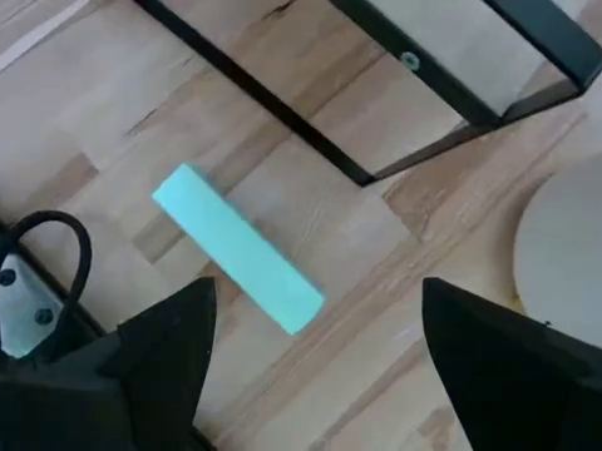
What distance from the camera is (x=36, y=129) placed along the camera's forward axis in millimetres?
243

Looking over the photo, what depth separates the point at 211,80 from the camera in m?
0.26

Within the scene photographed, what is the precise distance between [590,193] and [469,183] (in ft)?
0.24

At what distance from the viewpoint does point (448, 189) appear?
0.934 ft

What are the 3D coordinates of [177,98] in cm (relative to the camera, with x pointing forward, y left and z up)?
(25.6, 7.9, 8.1)

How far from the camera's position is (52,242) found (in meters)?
0.24

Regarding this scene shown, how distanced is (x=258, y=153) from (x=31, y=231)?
5.90 inches

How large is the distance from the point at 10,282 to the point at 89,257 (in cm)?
5.5

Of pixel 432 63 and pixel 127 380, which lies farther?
pixel 432 63

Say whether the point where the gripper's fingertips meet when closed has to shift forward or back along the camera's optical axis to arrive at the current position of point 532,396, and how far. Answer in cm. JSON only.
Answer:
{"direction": "back", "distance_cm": 4.3}

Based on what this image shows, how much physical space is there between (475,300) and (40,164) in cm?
25.7

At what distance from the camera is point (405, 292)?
279mm

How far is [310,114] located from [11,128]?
0.613 feet

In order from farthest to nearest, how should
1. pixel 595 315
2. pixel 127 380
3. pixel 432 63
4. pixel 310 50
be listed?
pixel 310 50, pixel 595 315, pixel 432 63, pixel 127 380

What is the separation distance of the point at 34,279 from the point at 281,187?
0.16 meters

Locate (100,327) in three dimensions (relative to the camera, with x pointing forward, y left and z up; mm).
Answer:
(247, 125, -64)

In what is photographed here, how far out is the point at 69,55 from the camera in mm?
246

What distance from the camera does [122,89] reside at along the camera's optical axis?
0.824 ft

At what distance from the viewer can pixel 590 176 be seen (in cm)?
23.6

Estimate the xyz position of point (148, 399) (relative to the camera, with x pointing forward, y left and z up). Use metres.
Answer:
(0.065, 0.025, -0.028)

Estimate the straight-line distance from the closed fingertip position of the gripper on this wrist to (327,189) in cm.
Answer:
16.8

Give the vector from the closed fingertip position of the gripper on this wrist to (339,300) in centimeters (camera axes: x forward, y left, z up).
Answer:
(16.2, -2.0, -3.0)

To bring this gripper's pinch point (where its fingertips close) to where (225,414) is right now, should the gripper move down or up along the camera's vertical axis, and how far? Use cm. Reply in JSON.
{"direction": "down", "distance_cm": 10.2}

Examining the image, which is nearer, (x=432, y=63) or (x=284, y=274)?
(x=432, y=63)

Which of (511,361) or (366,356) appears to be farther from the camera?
(366,356)

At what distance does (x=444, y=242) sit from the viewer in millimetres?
284

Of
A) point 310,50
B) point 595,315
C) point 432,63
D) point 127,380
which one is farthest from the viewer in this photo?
point 310,50
